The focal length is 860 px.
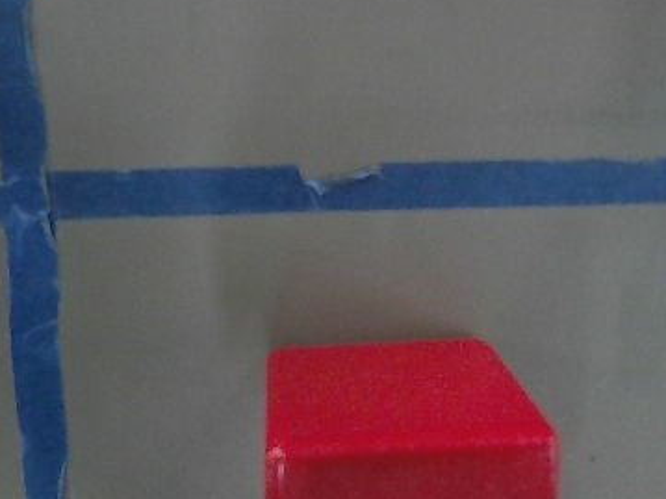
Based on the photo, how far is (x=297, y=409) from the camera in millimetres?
155

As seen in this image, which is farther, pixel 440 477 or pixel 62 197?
pixel 62 197

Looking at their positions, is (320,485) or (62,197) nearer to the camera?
(320,485)

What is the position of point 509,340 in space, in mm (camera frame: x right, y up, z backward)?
(38, -20, -187)

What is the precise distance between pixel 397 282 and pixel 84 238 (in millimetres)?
65

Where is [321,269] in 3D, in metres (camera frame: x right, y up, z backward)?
(-0.002, -0.004, -0.180)

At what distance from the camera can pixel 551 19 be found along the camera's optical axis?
172 mm

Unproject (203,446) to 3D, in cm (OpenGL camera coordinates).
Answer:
(-2.8, -4.3, -18.7)

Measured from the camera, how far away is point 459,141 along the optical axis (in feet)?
0.58

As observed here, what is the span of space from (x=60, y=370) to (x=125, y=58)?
0.217 feet

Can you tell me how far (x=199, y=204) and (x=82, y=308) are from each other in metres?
0.03

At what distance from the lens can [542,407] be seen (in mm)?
192

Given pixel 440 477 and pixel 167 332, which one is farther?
pixel 167 332

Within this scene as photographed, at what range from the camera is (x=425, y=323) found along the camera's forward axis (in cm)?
18.5

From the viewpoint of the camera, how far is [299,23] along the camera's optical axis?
16.8cm

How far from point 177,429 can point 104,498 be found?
0.02 m

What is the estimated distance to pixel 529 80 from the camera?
0.573ft

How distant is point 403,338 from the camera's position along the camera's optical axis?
7.30 inches

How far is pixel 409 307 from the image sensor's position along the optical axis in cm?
18.4

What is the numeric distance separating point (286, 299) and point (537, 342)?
0.06m

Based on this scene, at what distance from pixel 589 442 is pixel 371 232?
70 mm
